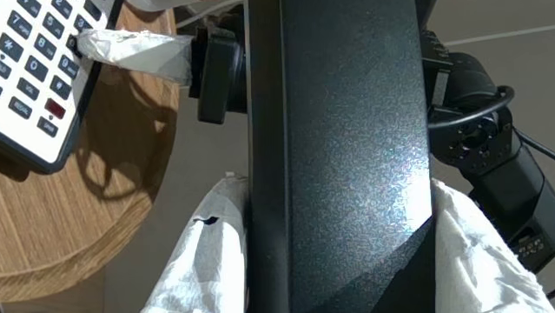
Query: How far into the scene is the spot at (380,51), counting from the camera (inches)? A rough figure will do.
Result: Approximately 4 in
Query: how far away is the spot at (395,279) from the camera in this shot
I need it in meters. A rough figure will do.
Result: Approximately 0.10 m
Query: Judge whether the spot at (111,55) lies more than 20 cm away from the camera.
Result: Yes
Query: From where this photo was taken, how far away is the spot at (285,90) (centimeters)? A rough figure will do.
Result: Approximately 10 cm
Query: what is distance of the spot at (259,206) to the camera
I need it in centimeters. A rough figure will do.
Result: Approximately 10 cm
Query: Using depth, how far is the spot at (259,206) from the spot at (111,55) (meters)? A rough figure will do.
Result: Approximately 0.29 m
